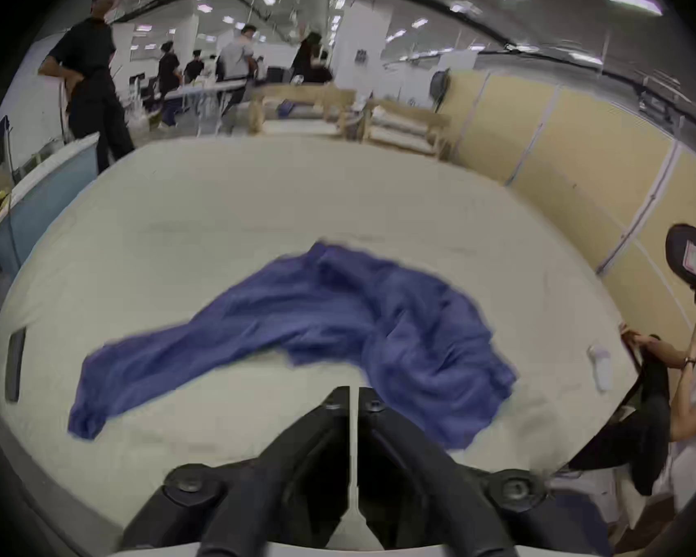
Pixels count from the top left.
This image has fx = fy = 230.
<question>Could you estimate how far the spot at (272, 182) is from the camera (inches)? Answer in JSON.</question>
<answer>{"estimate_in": 20.6}</answer>
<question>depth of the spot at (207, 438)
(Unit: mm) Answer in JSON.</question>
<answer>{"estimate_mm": 166}</answer>
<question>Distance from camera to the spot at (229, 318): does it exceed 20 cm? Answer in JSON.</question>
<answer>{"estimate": true}</answer>
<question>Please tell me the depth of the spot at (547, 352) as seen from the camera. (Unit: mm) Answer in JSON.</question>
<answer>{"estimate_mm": 302}</answer>
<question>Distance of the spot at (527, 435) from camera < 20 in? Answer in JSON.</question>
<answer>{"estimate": true}</answer>
